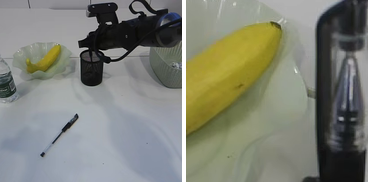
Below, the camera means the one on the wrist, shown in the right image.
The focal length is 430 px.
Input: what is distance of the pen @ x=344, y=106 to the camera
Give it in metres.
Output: ~0.10 metres
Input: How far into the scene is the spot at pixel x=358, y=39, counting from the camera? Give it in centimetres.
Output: ~10 centimetres
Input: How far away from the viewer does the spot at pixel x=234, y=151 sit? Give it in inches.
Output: ~12 inches
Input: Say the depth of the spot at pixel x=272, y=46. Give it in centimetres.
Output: ~31 centimetres
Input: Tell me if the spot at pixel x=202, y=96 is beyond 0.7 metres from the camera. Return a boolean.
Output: false
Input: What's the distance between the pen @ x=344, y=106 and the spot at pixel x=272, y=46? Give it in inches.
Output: ~8 inches
